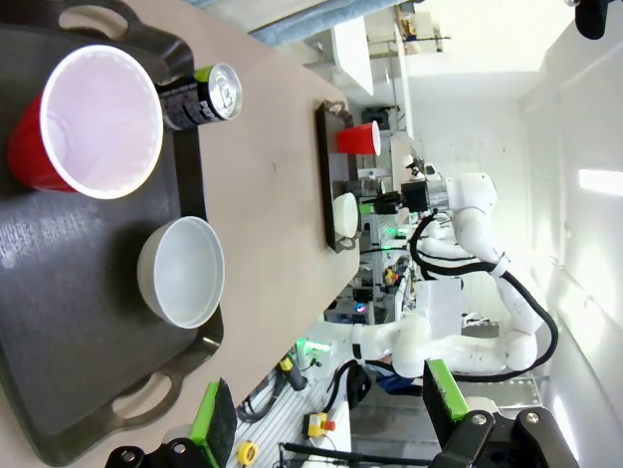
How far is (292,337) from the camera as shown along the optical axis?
70.7cm

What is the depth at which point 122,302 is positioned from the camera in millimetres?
331

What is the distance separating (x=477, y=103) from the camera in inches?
177.43

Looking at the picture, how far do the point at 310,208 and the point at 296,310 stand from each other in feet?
0.77

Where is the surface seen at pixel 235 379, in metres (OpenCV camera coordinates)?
(-0.115, 0.220, 0.507)

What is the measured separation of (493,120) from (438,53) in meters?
1.44

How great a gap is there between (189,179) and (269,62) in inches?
14.61

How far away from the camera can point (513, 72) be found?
346.8 centimetres

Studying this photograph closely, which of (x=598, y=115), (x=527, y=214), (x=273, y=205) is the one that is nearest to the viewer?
(x=273, y=205)

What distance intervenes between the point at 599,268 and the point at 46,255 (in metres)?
3.76

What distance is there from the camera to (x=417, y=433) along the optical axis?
131.56 inches

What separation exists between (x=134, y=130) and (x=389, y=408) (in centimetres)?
417.8

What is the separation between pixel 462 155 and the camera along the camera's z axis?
4.75 metres

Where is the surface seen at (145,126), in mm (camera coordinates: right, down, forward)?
(-118, -77, 233)

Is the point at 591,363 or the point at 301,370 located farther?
the point at 591,363

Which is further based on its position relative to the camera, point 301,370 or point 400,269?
point 400,269

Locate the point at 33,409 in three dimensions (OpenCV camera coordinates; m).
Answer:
(-0.235, 0.148, 0.213)

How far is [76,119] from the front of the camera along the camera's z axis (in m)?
0.23

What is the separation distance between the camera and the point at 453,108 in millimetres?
4635

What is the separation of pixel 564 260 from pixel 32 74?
444.0 cm

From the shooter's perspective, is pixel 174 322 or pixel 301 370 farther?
pixel 301 370

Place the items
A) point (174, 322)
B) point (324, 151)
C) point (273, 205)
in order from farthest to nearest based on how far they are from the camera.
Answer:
point (324, 151), point (273, 205), point (174, 322)

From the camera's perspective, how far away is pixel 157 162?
38.1 cm
